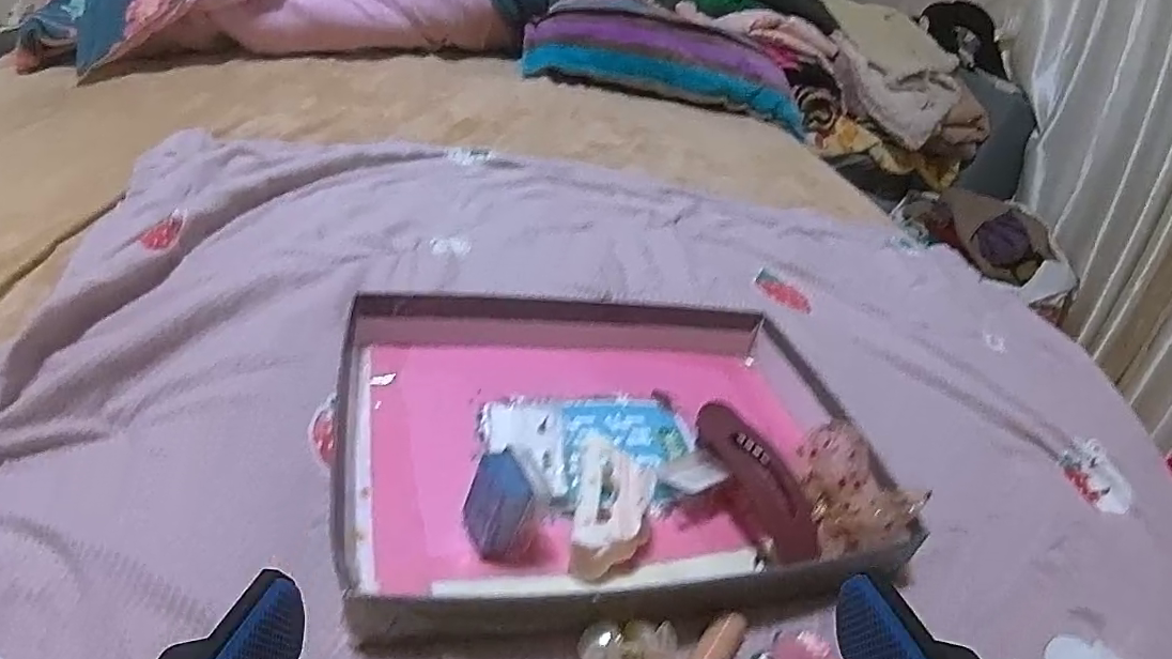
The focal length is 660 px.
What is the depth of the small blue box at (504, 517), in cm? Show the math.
Physical size ≈ 4.7 cm
Endpoints: (477, 463), (521, 552)
Size in the image = √((521 − 477)² + (552 − 463)²) = 99 px
Distance from the camera = focal length × physical size ÷ size in the image = 660 × 4.7 ÷ 99 = 31.3 cm
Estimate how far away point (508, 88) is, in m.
1.06
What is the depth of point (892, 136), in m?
1.63
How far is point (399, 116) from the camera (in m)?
0.85
